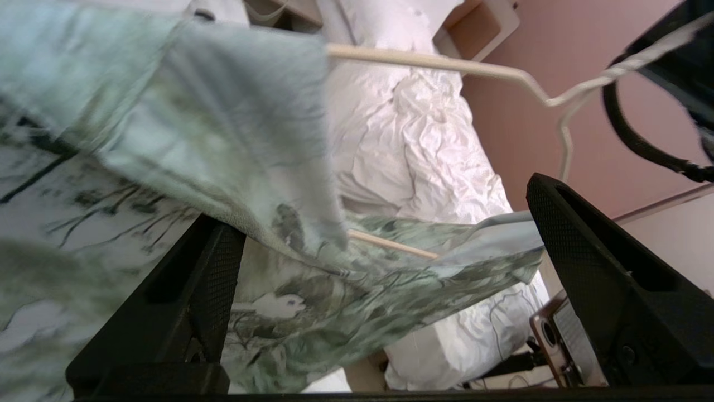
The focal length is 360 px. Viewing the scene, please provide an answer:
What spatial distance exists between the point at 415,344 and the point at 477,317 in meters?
0.22

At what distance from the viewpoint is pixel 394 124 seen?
51.47 inches

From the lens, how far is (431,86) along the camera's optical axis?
5.157 ft

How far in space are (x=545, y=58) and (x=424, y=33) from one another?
3.056ft

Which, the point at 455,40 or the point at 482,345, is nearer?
the point at 482,345

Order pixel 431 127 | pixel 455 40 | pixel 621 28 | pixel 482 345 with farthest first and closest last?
pixel 455 40 > pixel 621 28 > pixel 431 127 > pixel 482 345

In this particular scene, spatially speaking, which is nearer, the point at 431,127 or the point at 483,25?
the point at 431,127

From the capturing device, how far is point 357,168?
1310 mm

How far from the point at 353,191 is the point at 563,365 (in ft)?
2.73

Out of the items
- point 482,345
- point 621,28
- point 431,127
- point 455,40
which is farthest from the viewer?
point 455,40

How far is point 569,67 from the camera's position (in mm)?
2188

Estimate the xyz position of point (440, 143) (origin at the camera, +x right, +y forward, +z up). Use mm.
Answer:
(330, 1416, 240)

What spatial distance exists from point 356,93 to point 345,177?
0.31 m

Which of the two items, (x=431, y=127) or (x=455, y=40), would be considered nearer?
(x=431, y=127)

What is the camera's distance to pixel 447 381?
1.10 m

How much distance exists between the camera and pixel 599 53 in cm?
207.5

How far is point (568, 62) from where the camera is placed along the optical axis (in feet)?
7.17

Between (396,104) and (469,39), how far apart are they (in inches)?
54.08

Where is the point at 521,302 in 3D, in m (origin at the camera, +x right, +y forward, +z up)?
(0.577, 1.254, -0.348)

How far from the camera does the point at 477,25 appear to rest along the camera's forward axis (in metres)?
2.33

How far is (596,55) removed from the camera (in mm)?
2088

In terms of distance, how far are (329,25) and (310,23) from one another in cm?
10.2

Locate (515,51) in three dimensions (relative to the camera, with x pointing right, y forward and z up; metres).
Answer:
(1.052, 2.374, 1.018)
